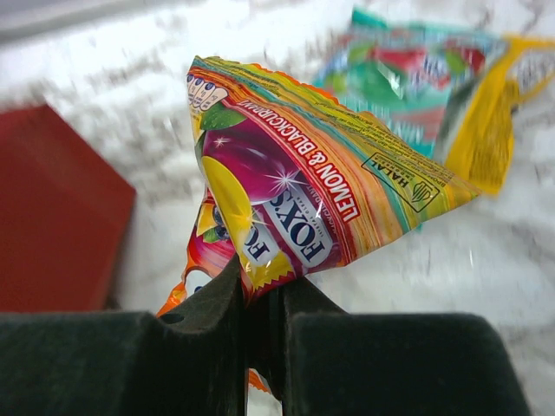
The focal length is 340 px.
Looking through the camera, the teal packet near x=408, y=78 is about 0.244 m away.
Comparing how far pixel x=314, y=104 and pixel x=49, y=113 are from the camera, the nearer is pixel x=314, y=104.
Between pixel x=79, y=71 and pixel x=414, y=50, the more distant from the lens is pixel x=79, y=71.
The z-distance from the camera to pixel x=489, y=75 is 0.238 m.
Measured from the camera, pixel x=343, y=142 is 0.116 m away.
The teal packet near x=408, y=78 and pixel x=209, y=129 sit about 0.178 m from each other.
